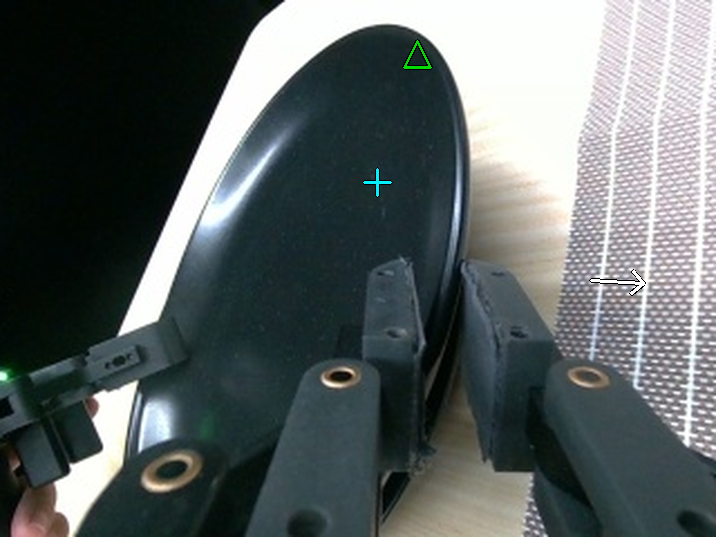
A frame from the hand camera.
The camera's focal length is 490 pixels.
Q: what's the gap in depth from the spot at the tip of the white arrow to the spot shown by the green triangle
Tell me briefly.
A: 1.7 inches farther.
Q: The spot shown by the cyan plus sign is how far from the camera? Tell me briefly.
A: Roughly 7.8 inches from the viewpoint.
